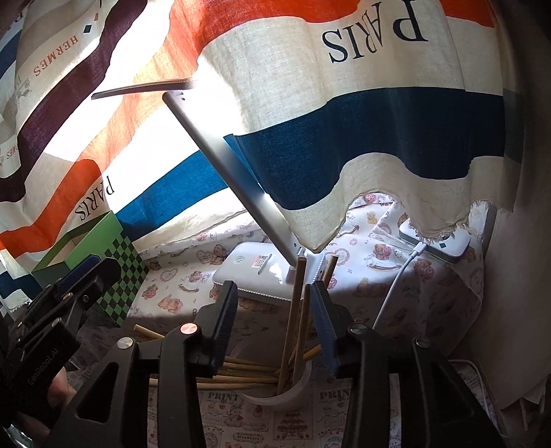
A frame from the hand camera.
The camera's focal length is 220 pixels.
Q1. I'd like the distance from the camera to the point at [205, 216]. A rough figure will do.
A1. 32 cm

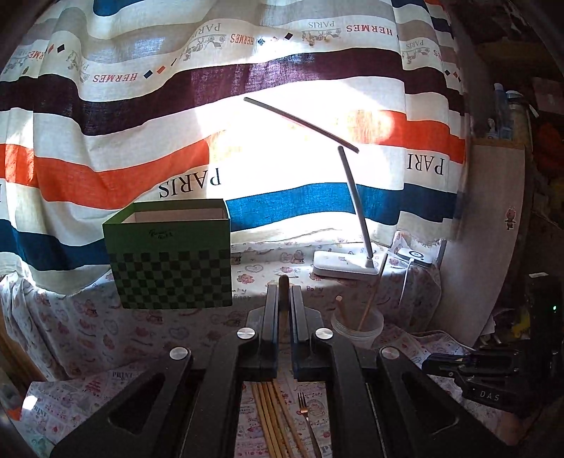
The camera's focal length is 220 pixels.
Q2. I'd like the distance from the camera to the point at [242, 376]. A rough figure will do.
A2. 7 cm

